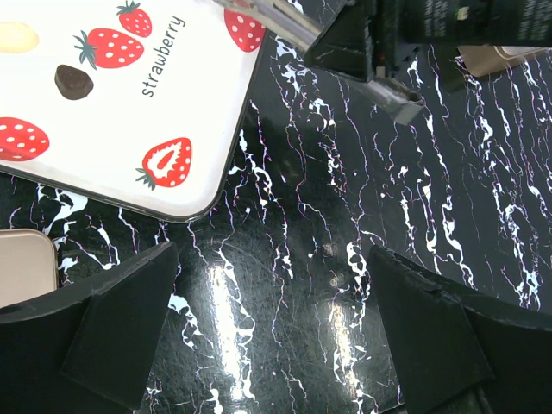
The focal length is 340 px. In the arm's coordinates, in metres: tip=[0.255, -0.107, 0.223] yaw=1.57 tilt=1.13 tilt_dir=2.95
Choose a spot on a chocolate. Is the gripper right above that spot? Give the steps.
Chocolate: at (73, 82)
Going straight down, the gripper lands at: (198, 272)
Error right in the image ≈ -0.135 m
Error up in the image ≈ 0.180 m
Image right, in the arm's axes = (cos(yaw), sin(yaw)) = (cos(1.57), sin(1.57)) = (0.001, 1.000)
Image up, in the arm's axes = (-sin(yaw), cos(yaw)) = (-1.000, 0.001)
Move = error right × image right + error up × image up = -0.135 × (0.001, 1.000) + 0.180 × (-1.000, 0.001) = (-0.180, -0.135) m
New position = tip + move = (0.255, -0.107) + (-0.180, -0.135) = (0.075, -0.242) m
Length of the move = √((-0.180)² + (-0.135)²) = 0.225 m
Lined up (within 0.02 m)? 0.225 ≥ 0.02, so no
